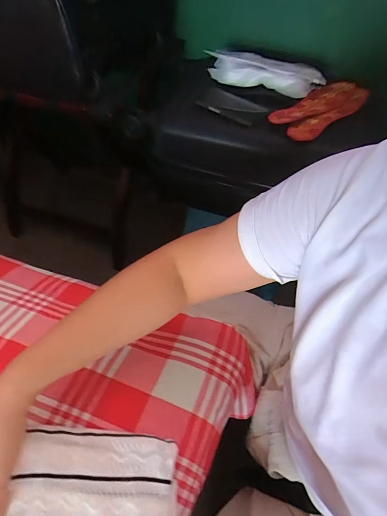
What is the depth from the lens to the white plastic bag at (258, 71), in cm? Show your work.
Edge pixels: (204, 51), (323, 75)
True size parallel to the image plane: about 27.6 cm
Size in the image = sqrt((323 - 204)^2 + (75 - 51)^2) = 121 px
Focal length: about 320 px
Depth = focal length * true size / size in the image = 320 * 27.6 / 121 = 73.0 cm
